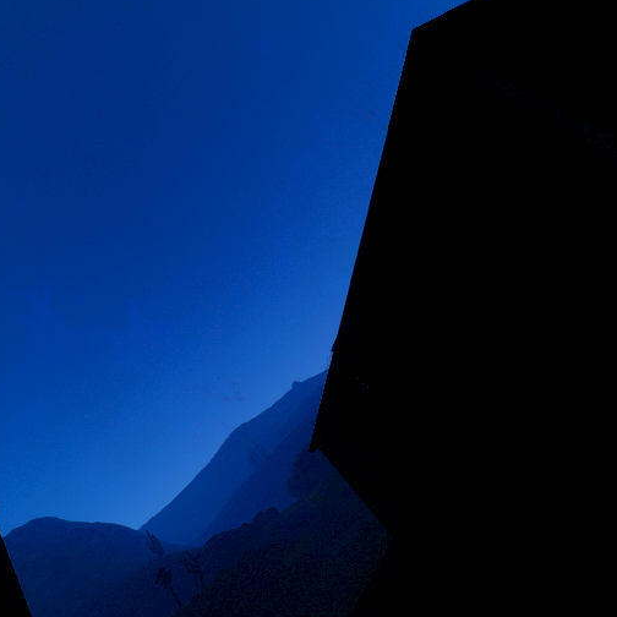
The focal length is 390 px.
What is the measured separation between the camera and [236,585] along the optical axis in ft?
89.5

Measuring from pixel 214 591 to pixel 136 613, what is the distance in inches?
942

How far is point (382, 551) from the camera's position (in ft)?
71.0

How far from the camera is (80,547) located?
2417 inches

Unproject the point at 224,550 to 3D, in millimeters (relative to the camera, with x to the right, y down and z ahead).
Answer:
(-9329, 26572, 42025)

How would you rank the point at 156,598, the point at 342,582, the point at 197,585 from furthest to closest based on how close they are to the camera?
the point at 156,598, the point at 197,585, the point at 342,582

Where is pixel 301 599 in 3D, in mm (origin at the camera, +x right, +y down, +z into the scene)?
(-512, 18646, 24845)

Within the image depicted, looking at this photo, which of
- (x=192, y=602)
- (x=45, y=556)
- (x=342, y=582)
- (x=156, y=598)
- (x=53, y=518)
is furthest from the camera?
(x=53, y=518)

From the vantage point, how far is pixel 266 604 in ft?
81.7

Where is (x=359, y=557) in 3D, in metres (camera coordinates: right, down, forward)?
(3.15, 15.92, 25.07)

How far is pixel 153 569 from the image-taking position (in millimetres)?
47627

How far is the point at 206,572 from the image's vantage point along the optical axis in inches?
1635

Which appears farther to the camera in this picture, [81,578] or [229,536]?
[81,578]

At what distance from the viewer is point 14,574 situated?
18.8 feet

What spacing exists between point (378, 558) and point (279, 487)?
58.9 meters

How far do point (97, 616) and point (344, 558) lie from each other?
34.4 meters

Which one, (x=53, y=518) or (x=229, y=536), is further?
(x=53, y=518)

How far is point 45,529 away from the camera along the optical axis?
68492 mm

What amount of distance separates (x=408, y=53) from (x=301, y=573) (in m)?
33.4

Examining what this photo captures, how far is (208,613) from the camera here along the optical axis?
24.4m

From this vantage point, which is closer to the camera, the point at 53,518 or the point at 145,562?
the point at 145,562

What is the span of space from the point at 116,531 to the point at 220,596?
56763mm

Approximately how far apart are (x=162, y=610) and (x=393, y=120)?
56.3 meters
